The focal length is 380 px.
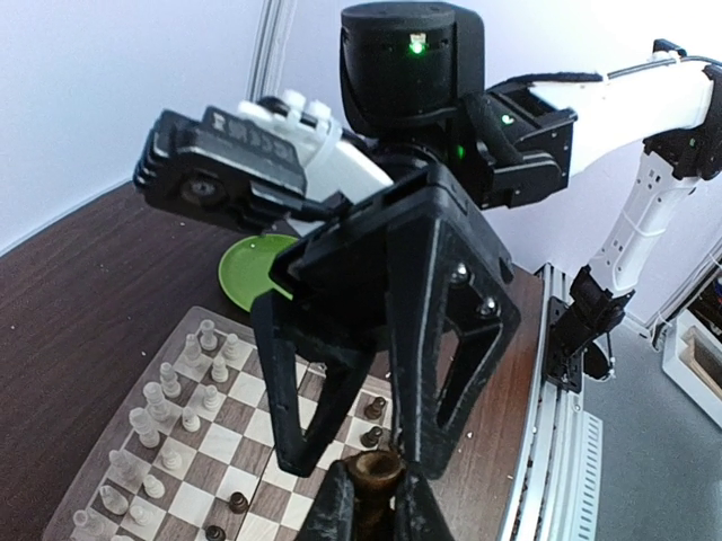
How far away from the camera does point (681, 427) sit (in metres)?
0.48

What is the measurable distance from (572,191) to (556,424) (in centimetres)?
42.8

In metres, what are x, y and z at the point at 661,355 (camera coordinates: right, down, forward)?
(0.599, 0.154, 0.618)

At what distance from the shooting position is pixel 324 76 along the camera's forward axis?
27.91 inches

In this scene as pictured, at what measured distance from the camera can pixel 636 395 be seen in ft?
1.68

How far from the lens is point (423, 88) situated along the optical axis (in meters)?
0.16

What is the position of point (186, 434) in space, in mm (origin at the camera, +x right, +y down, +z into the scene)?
(-160, 133, 285)

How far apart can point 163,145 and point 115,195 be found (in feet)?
1.81

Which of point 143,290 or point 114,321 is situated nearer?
point 114,321

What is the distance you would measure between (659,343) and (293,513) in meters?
0.77

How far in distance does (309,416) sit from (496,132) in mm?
284

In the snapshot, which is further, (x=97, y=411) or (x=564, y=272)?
(x=564, y=272)

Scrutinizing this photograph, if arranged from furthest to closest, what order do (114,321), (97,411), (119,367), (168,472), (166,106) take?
(166,106) > (114,321) > (119,367) > (97,411) > (168,472)

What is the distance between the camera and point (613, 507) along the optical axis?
0.35 m

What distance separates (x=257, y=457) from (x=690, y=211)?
2.579 feet

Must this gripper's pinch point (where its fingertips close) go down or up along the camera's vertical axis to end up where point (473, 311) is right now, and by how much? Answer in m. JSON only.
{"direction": "up", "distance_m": 0.042}

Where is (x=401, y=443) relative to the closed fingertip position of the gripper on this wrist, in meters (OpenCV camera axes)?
(0.007, -0.006, 0.009)

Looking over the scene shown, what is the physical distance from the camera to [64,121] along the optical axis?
1.285ft

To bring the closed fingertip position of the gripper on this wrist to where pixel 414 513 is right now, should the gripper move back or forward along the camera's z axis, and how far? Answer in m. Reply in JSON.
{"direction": "back", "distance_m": 0.027}

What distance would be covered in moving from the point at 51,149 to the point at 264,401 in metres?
0.48

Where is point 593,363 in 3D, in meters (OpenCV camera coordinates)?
(0.362, 0.134, 0.536)

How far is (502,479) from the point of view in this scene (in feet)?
1.19

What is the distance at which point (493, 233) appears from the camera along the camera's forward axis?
0.15 metres

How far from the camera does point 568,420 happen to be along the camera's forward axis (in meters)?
0.44

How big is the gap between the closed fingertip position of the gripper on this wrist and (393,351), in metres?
0.04

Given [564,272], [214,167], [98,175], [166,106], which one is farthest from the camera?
[564,272]
